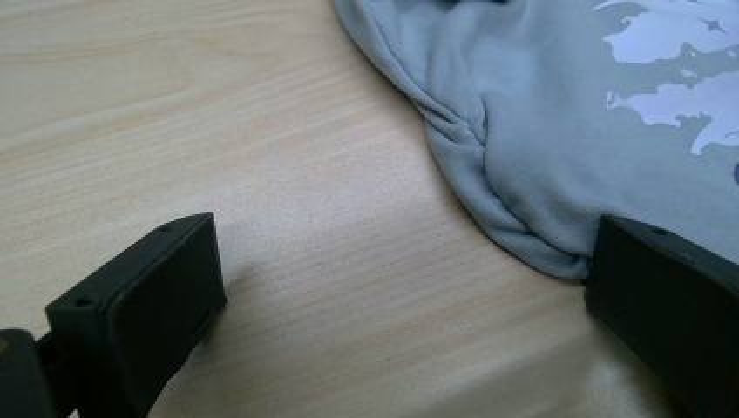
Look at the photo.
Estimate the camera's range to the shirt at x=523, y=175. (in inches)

3.9 in.

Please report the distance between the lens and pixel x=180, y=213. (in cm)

10.6 cm.

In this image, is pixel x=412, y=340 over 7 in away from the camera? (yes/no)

No.

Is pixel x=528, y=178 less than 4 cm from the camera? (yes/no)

No.

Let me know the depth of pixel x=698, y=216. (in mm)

90 mm.

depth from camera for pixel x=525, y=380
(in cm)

8.7 cm.

